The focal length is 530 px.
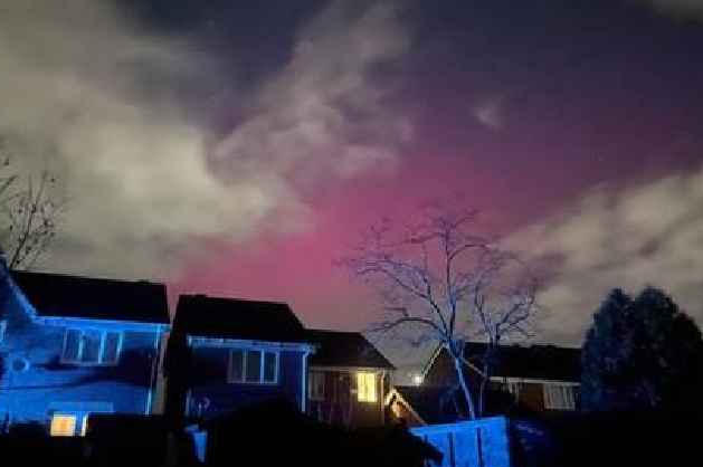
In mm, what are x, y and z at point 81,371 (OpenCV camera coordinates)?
(-13394, 6841, 26203)

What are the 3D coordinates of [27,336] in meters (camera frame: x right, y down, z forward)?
(-15.95, 5.09, 26.03)

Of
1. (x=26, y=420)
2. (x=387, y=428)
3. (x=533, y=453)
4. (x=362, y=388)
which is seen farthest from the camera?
(x=362, y=388)

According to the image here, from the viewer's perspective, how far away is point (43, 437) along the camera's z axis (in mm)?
17854

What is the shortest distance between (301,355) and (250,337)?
10.1 feet

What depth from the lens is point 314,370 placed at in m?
35.4

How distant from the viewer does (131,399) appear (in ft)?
87.0

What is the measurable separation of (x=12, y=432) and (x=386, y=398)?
2283cm

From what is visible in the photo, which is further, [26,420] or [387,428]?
[26,420]

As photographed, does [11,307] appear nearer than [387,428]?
No

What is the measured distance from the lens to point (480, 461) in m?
14.8

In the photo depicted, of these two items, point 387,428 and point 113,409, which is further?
point 113,409

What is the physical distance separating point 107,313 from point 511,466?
22.2m

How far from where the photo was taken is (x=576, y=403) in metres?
39.7

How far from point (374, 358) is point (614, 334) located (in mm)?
15903

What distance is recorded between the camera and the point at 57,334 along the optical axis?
26.5 meters

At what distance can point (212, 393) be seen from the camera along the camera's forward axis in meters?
28.0

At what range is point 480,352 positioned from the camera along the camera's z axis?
148 ft

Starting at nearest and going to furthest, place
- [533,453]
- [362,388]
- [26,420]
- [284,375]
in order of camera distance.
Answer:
[533,453] < [26,420] < [284,375] < [362,388]

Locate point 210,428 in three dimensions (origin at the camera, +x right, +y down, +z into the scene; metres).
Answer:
(-4.27, 5.91, 16.04)

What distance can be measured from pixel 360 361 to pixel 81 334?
58.8ft

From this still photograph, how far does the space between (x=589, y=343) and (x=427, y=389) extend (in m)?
11.5

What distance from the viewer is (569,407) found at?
3930 centimetres
